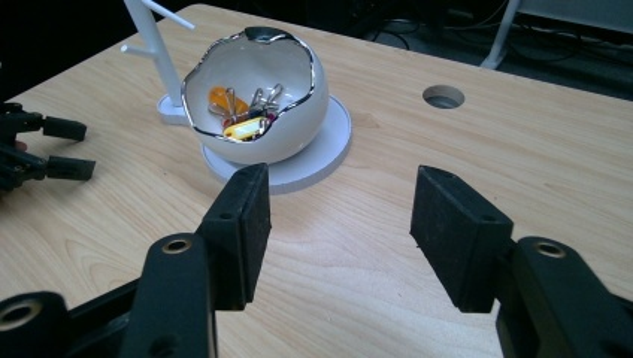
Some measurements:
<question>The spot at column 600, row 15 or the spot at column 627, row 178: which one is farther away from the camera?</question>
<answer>the spot at column 600, row 15</answer>
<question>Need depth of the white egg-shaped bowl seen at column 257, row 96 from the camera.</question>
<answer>roughly 0.364 metres</answer>
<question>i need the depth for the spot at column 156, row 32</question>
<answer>roughly 0.345 metres</answer>
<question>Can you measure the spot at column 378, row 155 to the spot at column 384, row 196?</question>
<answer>roughly 0.054 metres</answer>
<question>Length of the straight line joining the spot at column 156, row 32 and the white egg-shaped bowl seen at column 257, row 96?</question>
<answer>roughly 0.125 metres</answer>
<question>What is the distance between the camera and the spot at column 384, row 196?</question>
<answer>roughly 0.310 metres</answer>
